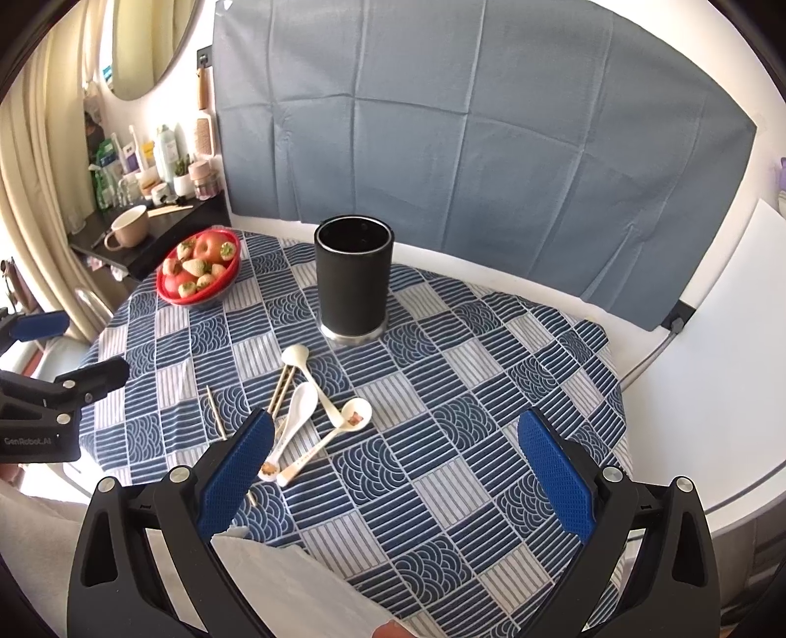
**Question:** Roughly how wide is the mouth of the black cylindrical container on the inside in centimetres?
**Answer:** about 9.7 centimeters

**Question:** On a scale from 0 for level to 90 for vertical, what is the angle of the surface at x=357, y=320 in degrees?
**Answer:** about 89°

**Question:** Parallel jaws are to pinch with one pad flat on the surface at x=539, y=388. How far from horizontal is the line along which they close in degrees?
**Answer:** about 90°

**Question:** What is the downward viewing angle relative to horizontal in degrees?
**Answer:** about 47°

